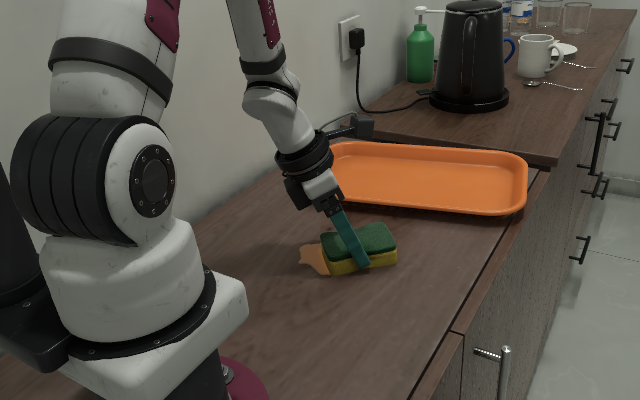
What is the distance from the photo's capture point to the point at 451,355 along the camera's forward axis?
585 mm

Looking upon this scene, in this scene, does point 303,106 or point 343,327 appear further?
point 303,106

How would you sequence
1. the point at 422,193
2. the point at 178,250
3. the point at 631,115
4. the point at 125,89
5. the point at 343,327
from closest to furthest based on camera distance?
the point at 125,89
the point at 178,250
the point at 343,327
the point at 422,193
the point at 631,115

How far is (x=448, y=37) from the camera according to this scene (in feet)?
3.842

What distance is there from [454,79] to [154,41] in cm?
94.1

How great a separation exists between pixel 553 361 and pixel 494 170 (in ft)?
3.102

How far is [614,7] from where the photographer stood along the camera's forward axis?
6.983 feet

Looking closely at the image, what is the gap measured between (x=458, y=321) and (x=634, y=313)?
4.758 ft

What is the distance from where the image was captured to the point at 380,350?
0.597 m

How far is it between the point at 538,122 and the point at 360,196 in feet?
1.559

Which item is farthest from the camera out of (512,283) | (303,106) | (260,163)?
(303,106)

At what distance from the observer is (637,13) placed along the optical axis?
209.7 centimetres

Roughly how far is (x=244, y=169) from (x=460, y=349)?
51.7cm

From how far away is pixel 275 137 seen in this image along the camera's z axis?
62.9cm

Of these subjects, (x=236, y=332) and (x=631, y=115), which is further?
(x=631, y=115)

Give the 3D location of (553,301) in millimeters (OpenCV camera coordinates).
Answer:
(693, 301, 1603)

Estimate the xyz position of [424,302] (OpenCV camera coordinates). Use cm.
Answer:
(12.8, 12.6, 66.1)

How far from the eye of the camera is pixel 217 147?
0.897 meters

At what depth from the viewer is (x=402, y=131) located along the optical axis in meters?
1.141

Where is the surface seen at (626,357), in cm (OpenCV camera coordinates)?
(91.4, 47.0, 161.2)

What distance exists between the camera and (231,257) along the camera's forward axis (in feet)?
2.553

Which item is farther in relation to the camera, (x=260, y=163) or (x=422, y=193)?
(x=260, y=163)

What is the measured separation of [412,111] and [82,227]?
1003 millimetres
